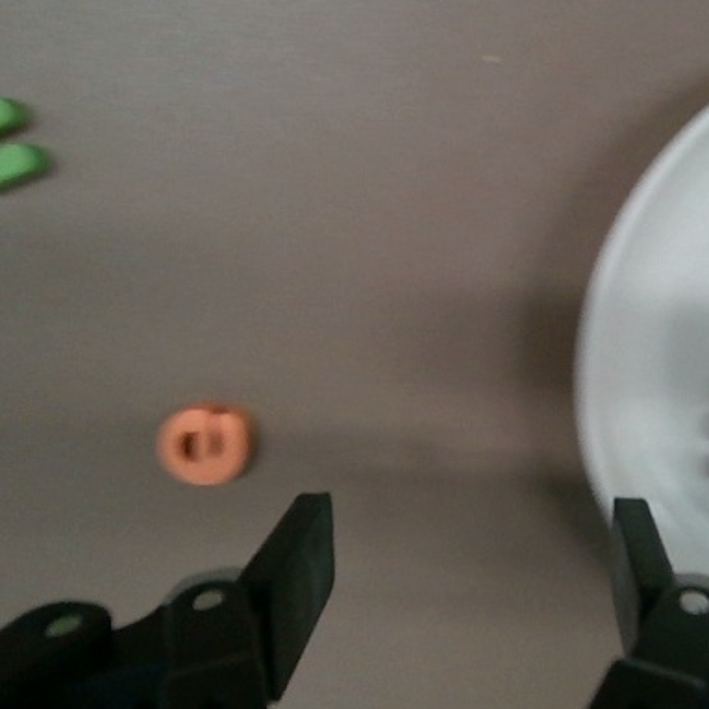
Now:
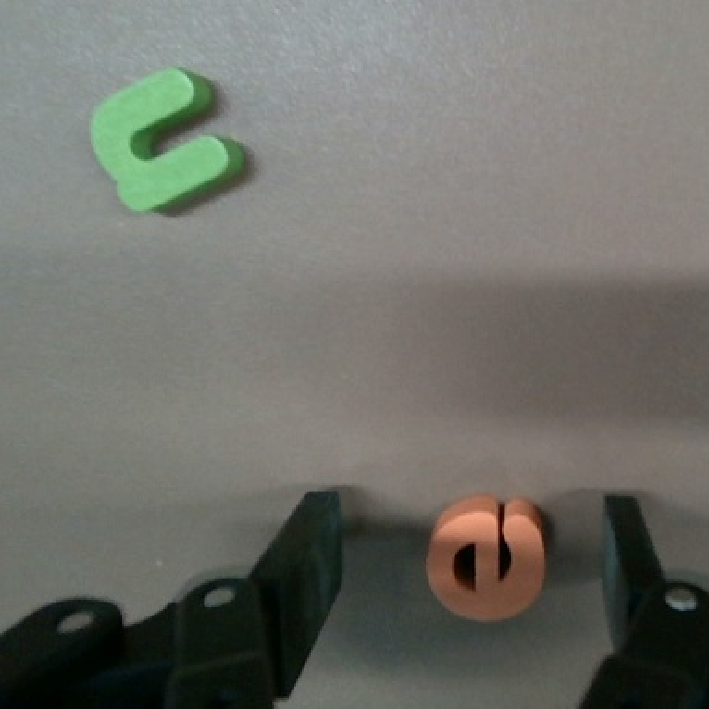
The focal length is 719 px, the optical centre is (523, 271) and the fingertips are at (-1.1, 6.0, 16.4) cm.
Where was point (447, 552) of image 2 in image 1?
[173, 434]
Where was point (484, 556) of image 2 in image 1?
[198, 439]
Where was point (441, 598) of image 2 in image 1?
[167, 466]
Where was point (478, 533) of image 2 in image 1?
[195, 423]
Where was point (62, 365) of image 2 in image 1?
out of view
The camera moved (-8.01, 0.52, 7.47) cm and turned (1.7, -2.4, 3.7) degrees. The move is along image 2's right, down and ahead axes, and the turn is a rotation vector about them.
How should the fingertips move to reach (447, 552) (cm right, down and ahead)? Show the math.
Match in image 1: (173, 434)
Lens distortion: small
With the camera's turn undone = (173, 434) rotated by (-1.7, 2.4, -3.7) degrees = (219, 474)
Disparity in x = 219 - 447 = -228 px
Pixels from centre = 219 - 523 = -304 px
Depth = (focal length * move right - pixels from centre * move ahead) / disparity = (719 * (-8.01) - (-304) * 7.47) / (-228) = (-5759.19 - (-2270.88)) / (-228) = -3488.31 / (-228) = 15.3 cm
Right of the camera = (x - centre x) * depth / focal length = (447 - 523) * 15.3 / 719 = -1.6 cm
Down from the camera = (y - centre y) * depth / focal length = (552 - 271) * 15.3 / 719 = 6.0 cm
Offset = (right, down, depth) - fingertips = (-1.6, 6.0, 15.3) - (-1.1, 6.0, 16.4) = (-0.5, 0.0, -1.1) cm
Between the fingers? yes
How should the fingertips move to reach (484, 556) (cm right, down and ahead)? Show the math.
Match in image 1: (198, 439)
Lens distortion: small
With the camera's turn undone = (198, 439) rotated by (-1.7, 2.4, -3.7) degrees = (243, 478)
Disparity in x = 243 - 484 = -241 px
Pixels from centre = 243 - 523 = -280 px
Depth = (focal length * move right - pixels from centre * move ahead) / disparity = (719 * (-8.01) - (-280) * 7.47) / (-241) = (-5759.19 - (-2091.6)) / (-241) = -3667.59 / (-241) = 15.2 cm
Right of the camera = (x - centre x) * depth / focal length = (484 - 523) * 15.2 / 719 = -0.8 cm
Down from the camera = (y - centre y) * depth / focal length = (556 - 271) * 15.2 / 719 = 6.0 cm
Offset = (right, down, depth) - fingertips = (-0.8, 6.0, 15.2) - (-1.1, 6.0, 16.4) = (0.3, 0.0, -1.2) cm
Between the fingers? yes
